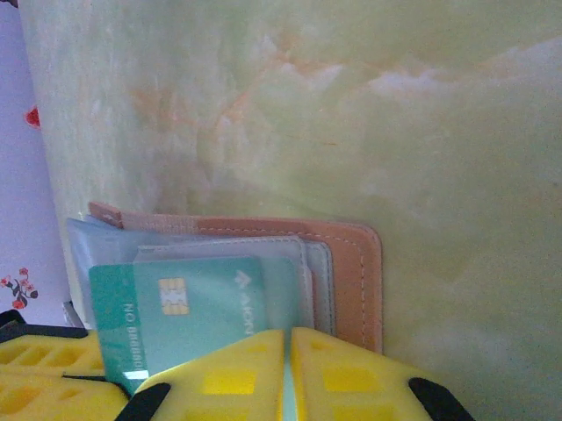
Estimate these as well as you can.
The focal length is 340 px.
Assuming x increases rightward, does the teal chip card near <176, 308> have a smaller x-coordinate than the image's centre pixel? yes
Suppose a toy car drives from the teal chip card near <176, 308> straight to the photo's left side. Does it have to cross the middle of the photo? no
